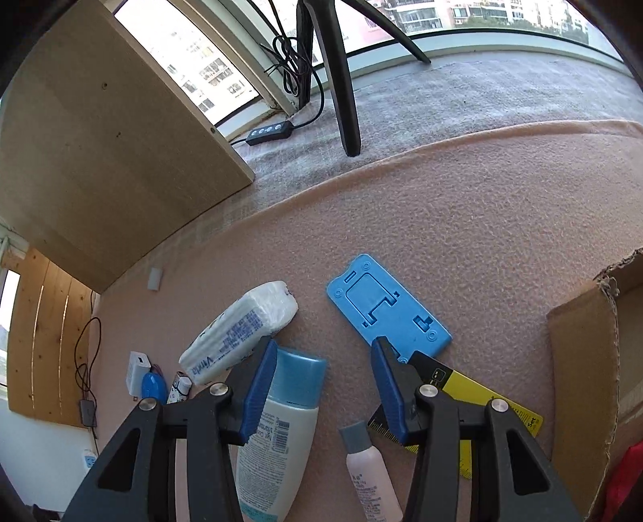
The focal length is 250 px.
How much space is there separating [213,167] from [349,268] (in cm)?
18.2

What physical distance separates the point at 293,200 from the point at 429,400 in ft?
0.59

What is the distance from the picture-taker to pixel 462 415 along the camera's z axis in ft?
0.21

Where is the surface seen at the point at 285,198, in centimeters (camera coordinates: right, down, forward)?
(-3.3, -7.2, 21.3)

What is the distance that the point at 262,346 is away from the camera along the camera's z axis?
0.10 metres

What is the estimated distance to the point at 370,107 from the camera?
21.0cm

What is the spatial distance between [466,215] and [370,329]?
0.09m

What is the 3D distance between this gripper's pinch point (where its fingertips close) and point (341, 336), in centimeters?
2.2

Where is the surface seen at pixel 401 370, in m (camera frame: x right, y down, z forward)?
(0.030, 0.035, 0.088)

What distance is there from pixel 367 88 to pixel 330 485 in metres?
0.37

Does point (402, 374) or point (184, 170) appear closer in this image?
point (402, 374)

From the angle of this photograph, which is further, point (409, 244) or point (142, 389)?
point (142, 389)

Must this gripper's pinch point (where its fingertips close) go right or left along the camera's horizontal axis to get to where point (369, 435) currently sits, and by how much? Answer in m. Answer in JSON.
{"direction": "right", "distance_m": 0.026}

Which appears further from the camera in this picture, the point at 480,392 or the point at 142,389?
the point at 142,389

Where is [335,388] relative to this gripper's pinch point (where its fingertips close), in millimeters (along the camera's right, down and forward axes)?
(7, 30, 11)

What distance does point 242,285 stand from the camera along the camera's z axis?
20.0cm

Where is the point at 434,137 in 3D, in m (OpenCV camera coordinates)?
(0.092, -0.117, 0.165)

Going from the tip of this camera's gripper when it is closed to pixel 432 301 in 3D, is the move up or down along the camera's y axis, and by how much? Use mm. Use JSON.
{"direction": "up", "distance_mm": 24}

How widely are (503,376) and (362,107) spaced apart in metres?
0.27

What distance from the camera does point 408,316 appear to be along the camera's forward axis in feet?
0.42

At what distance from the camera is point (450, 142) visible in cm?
15.3

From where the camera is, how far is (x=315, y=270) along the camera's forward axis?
172 millimetres

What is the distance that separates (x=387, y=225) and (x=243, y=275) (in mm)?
123

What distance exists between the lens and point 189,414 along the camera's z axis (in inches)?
2.39

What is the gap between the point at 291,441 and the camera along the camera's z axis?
11.6 centimetres

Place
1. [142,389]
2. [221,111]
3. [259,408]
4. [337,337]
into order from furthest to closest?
[221,111]
[142,389]
[337,337]
[259,408]

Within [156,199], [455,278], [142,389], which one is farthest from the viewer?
[156,199]
